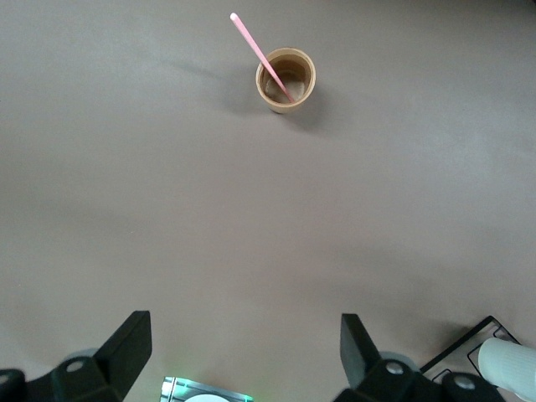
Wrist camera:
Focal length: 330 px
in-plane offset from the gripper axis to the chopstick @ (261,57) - Right 0.3 centimeters, then up 21.8 centimeters.
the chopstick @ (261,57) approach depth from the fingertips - 28.6 centimeters.
